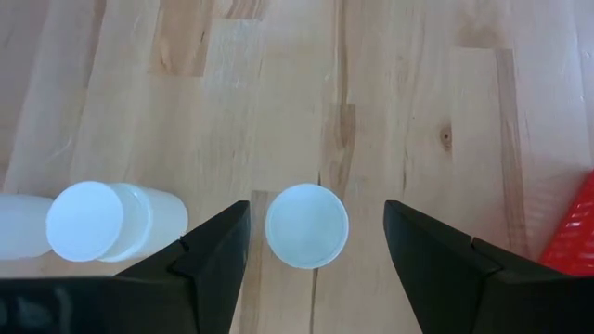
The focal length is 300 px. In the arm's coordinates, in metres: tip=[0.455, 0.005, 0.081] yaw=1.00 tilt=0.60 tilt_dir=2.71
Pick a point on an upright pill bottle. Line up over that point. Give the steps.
Upright pill bottle: pixel (308, 225)
Spot straight below the gripper: (324, 219)
Offset right in the picture ≈ -0.007 m
Offset up in the picture ≈ -0.003 m
Picture right, in the arm's axes = (cos(yaw), sin(yaw)) = (cos(1.00), sin(1.00)) = (0.540, 0.841)
Picture up, in the arm's axes = (-sin(yaw), cos(yaw)) = (-0.841, 0.540)
Move = offset right × picture right + offset up × picture up = -0.007 × (0.540, 0.841) + (-0.003) × (-0.841, 0.540) = (-0.001, -0.008) m
New position = tip + move = (0.455, 0.005) + (-0.001, -0.008) = (0.454, -0.003) m
Length of the move = √((-0.001)² + (-0.008)²) = 0.008 m
Lined up to begin with (within 0.02 m)? 0.008 < 0.02, so yes
